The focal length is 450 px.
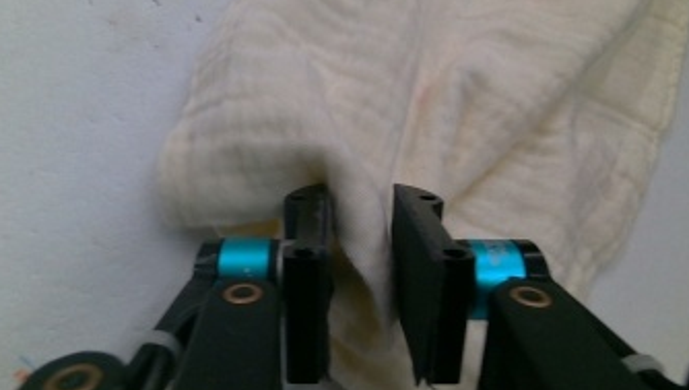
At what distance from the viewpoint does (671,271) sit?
0.485 ft

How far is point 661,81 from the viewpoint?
190 mm

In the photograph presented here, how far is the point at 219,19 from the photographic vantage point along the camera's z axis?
0.501 feet

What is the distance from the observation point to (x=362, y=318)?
0.093m

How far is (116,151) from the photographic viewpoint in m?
0.122

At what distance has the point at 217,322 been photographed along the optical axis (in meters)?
0.063

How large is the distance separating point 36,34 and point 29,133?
3.8 centimetres

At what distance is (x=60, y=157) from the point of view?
4.62 inches

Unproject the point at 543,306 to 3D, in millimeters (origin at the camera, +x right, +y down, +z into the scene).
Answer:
(31, 17, 71)

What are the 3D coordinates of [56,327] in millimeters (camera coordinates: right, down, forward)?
(-66, 30, 98)

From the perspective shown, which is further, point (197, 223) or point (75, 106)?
point (75, 106)

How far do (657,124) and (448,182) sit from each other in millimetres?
107

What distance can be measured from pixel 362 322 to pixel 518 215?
0.200ft

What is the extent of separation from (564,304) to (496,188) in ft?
0.210

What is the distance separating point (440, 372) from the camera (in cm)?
7.6

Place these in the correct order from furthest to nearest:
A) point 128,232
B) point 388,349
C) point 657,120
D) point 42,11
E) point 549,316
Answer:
point 657,120 > point 42,11 > point 128,232 > point 388,349 > point 549,316

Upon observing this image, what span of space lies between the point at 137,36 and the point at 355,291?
112 millimetres

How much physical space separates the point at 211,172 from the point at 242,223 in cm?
1.3

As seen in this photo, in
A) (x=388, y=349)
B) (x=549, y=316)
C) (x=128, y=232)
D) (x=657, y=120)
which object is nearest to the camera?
(x=549, y=316)

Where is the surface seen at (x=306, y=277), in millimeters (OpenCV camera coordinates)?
(-6, 13, 71)

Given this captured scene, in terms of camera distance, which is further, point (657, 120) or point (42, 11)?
point (657, 120)

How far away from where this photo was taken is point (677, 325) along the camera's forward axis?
139 mm
